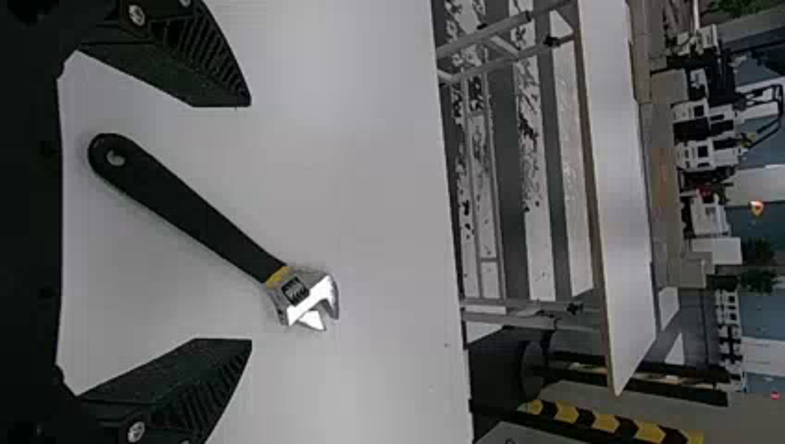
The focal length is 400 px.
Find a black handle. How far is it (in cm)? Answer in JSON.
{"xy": [128, 169], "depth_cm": 21.9}
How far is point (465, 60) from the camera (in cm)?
205.5
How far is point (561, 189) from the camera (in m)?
2.942
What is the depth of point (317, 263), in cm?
32.2
